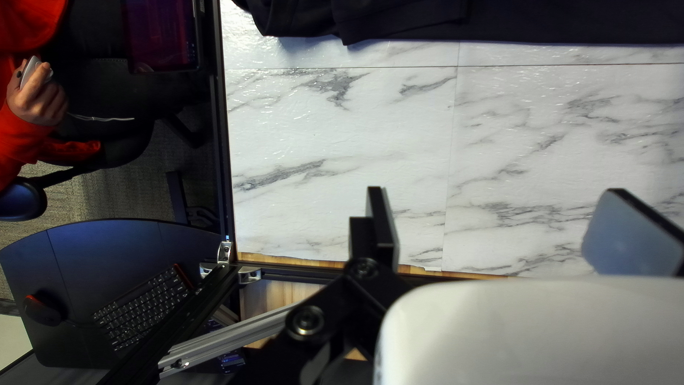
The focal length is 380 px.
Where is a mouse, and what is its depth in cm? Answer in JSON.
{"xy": [43, 311], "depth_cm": 92.3}
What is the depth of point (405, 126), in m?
0.491
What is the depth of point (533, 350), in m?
0.065
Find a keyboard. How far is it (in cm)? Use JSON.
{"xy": [143, 307], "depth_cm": 86.3}
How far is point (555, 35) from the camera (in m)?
0.430
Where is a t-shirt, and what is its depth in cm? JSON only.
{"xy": [406, 17], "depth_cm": 44.6}
